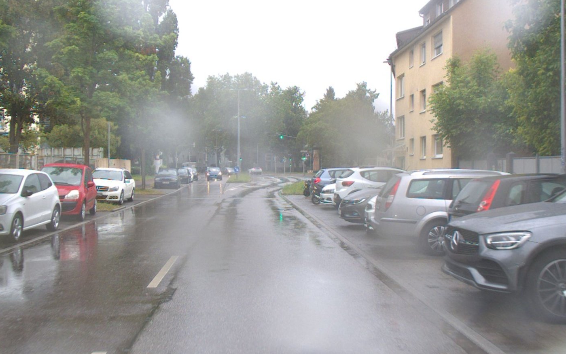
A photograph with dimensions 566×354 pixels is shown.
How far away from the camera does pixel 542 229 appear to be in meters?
6.73

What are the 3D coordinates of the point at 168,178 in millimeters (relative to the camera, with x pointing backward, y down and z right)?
(-46845, 111, -8296)

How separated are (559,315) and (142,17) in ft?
69.4

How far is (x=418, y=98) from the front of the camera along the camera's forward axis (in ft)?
131

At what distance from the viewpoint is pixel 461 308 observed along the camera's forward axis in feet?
24.2

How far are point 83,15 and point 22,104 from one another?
46.3 feet

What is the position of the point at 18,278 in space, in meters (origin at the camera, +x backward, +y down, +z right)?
(-13.35, 2.01, -5.47)

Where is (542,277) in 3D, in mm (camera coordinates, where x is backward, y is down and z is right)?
(-6701, 962, 2609)

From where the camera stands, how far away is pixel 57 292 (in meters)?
8.09

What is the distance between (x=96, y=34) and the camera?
23447 millimetres

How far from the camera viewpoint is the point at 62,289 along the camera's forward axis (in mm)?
8308

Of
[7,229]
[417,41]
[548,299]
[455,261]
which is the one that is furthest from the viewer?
[417,41]

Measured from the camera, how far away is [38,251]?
1452cm

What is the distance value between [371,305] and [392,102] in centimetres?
4020

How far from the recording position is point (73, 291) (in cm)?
800

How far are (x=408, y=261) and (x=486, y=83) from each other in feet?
72.4

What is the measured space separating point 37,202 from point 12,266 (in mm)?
1794

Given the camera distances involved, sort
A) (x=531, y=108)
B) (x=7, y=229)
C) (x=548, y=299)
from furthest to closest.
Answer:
(x=531, y=108)
(x=7, y=229)
(x=548, y=299)

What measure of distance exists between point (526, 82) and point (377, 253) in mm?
14653

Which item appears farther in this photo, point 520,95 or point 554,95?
point 520,95

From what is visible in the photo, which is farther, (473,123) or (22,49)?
(22,49)

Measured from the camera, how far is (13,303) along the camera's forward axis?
13.1 metres

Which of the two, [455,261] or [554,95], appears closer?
[455,261]
